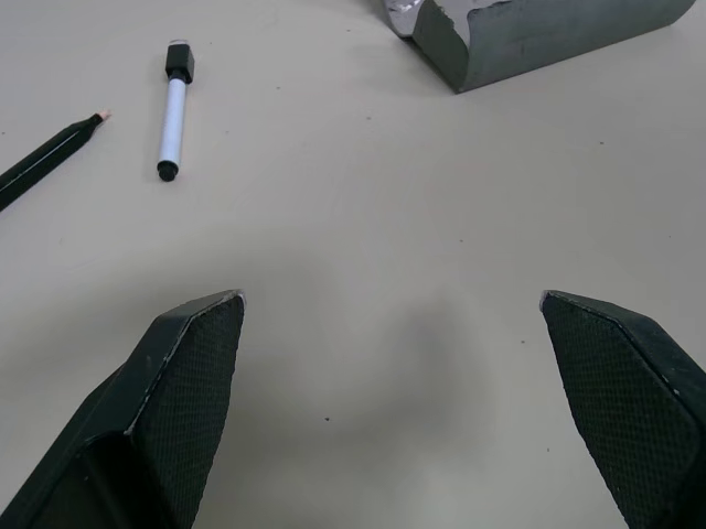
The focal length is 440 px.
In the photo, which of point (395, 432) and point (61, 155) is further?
point (61, 155)

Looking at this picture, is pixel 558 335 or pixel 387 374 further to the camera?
pixel 387 374

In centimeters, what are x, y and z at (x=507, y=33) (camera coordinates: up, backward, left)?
(11.5, -21.1, -7.6)

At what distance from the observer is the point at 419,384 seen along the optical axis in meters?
0.141

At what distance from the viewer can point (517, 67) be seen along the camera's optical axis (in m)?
0.228

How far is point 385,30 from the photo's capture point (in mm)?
262

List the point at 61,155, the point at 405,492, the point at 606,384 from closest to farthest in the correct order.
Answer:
the point at 606,384, the point at 405,492, the point at 61,155

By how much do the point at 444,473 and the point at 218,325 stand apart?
0.268ft

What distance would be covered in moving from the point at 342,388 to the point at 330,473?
0.026 meters

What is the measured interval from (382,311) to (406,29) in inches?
6.92

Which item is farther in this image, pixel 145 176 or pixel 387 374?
pixel 145 176

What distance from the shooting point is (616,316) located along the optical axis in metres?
0.077

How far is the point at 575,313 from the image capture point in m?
0.088

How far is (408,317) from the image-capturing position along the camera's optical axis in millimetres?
156

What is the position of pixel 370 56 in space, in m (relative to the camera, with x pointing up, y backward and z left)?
(0.121, -0.248, -0.010)

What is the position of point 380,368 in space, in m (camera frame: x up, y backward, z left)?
(-0.034, -0.145, -0.009)

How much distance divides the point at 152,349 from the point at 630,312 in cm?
8.3

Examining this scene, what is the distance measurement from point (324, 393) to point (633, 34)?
0.896 feet

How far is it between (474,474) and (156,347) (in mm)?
97

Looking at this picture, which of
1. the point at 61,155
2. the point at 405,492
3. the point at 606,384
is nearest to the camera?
the point at 606,384

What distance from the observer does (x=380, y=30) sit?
26.2 cm

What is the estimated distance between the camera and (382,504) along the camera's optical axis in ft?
0.403

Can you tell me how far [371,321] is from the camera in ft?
0.511
